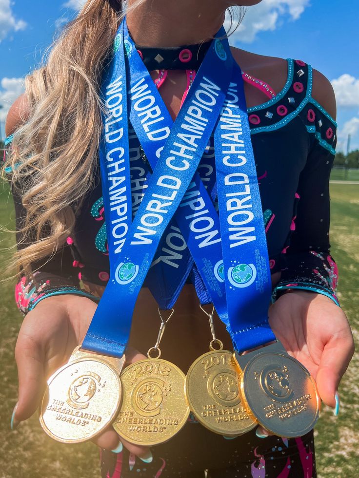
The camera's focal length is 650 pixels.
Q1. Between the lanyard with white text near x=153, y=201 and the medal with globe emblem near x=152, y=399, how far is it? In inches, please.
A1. ~8.6 inches

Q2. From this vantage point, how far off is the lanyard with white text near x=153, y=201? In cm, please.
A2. ~72.8 centimeters

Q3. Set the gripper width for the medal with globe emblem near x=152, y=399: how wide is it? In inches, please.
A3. ~2.6 inches

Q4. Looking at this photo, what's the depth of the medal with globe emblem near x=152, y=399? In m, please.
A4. ~0.654 meters

